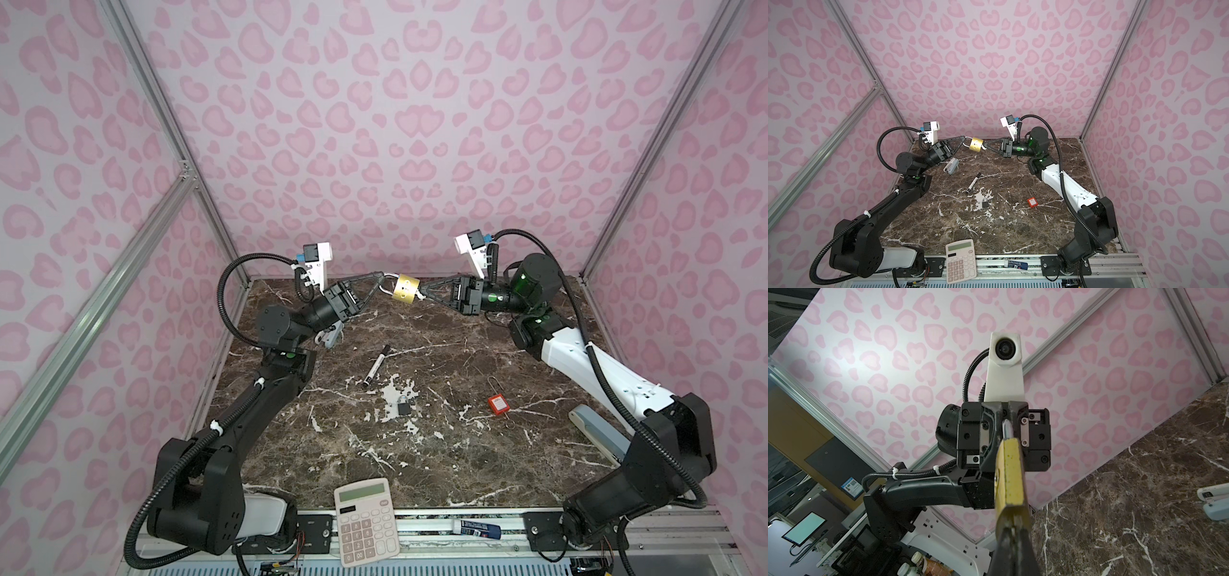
range to the key at pixel (1014, 525) = 8.9 cm
depth at the padlock at pixel (1010, 471) = 10.3 cm
real distance the spot at (1022, 568) to the key at pixel (1014, 525) = 1.9 cm
the spot at (1069, 478) depth (from camera) = 78.5 cm
camera range gap the spot at (1080, 436) over the spot at (1022, 568) = 65.4 cm
camera-nearest of the spot at (1176, 446) and the spot at (1018, 537) = the spot at (1018, 537)
the spot at (1158, 366) depth estimate = 61.4 cm
the spot at (1157, 455) range from camera = 54.7 cm
